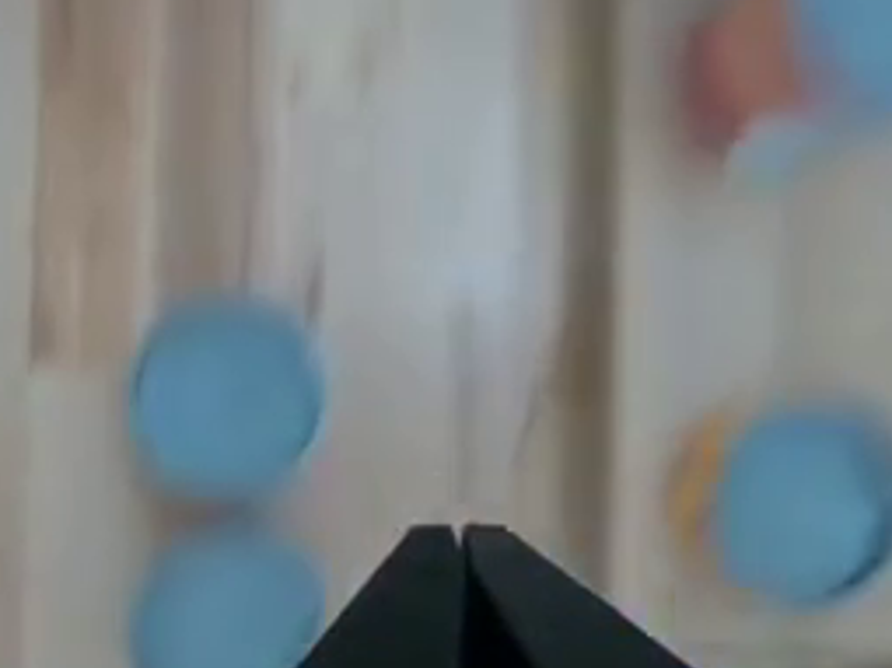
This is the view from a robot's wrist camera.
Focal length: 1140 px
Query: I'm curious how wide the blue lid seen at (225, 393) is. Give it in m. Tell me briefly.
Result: The blue lid seen at (225, 393) measures 0.059 m across.
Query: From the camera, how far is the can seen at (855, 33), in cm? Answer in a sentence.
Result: Measured from the camera, the can seen at (855, 33) is 30.4 cm away.
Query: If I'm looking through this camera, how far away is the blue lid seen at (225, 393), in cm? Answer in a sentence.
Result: Looking through the camera, the blue lid seen at (225, 393) is about 35.8 cm away.
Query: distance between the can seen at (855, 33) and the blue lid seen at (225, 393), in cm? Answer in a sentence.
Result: The vector from the can seen at (855, 33) to the blue lid seen at (225, 393) has a length of 20.7 cm.
